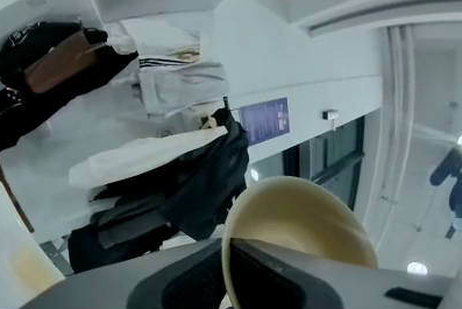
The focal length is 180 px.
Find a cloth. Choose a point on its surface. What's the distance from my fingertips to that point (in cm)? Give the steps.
Where the fingertips would meet: pixel (236, 235), depth ≈ 11.0 cm
Cloth: pixel (168, 90), depth ≈ 64.9 cm
Forward = object depth - fingertip depth = 64.9 - 11.0 = 53.9 cm
Right of the fingertips ≈ -23.0 cm
Down from the fingertips ≈ -30.5 cm
Distance = sqrt(forward^2 + right^2 + down^2) = sqrt(53.9^2 + (-23.0)^2 + (-30.5)^2) = 66.1 cm
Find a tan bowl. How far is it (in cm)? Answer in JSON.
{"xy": [286, 212], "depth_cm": 13.3}
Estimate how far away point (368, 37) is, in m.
1.863
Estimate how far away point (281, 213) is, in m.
0.132
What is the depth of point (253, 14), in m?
1.054
